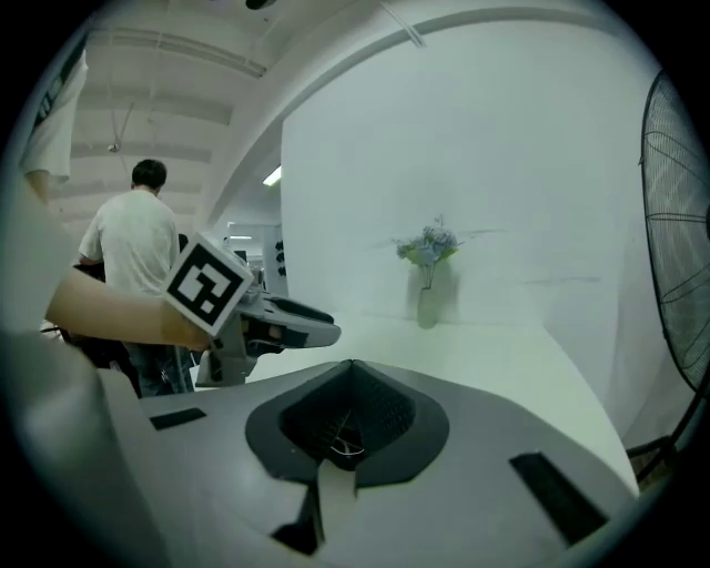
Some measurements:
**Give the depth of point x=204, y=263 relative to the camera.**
10.3 cm or so.

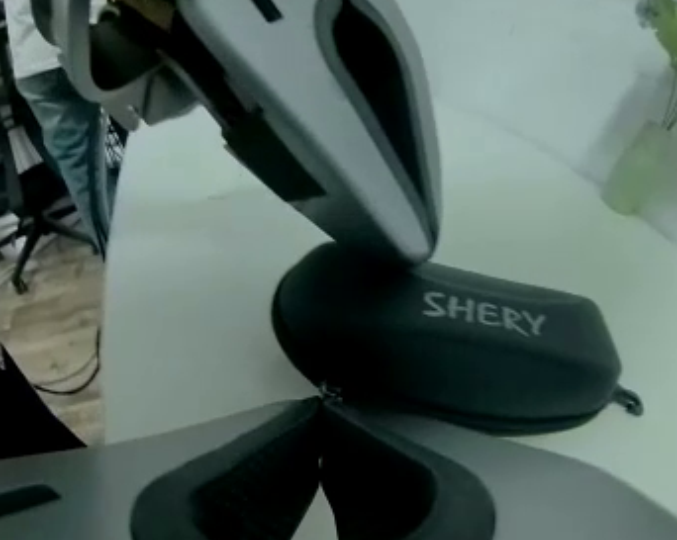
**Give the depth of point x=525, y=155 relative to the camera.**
40.0 cm or so.

